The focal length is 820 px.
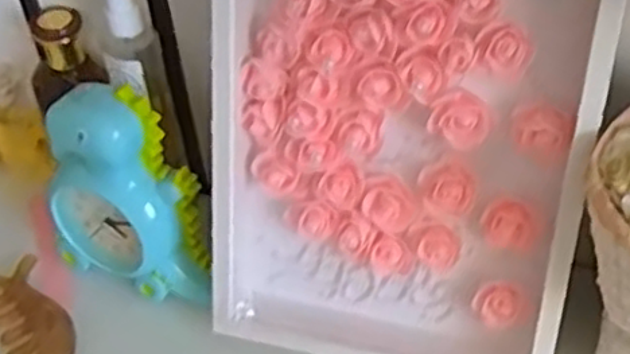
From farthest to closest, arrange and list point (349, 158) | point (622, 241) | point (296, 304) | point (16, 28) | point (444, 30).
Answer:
point (16, 28) → point (296, 304) → point (349, 158) → point (444, 30) → point (622, 241)

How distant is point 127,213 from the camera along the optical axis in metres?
0.571

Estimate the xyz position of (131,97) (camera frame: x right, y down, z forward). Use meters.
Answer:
(-0.114, -0.050, 0.530)

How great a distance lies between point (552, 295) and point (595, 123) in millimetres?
111

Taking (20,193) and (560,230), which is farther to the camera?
(20,193)

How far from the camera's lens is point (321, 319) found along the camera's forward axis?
552mm

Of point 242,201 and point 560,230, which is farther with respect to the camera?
point 242,201

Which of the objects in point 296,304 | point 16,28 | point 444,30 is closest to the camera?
point 444,30

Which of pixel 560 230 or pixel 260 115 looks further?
pixel 260 115

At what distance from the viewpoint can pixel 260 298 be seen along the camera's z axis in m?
0.560

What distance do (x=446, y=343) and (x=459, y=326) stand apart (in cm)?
1.4

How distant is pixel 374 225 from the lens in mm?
513

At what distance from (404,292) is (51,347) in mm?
232

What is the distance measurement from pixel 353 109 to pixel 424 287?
0.431 feet

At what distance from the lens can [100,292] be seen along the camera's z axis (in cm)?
59.9

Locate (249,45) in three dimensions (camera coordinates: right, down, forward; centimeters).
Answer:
(-3.8, -7.8, 49.1)

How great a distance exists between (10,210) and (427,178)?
13.37 inches

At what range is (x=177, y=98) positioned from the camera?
0.589 m

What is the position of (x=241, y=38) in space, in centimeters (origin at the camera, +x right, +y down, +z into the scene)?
(-4.3, -8.3, 49.6)

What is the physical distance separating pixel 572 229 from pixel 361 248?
5.25 inches

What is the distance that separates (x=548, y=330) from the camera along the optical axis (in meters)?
0.482

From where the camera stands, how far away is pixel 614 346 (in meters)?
0.466

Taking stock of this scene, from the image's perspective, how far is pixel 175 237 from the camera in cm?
56.9
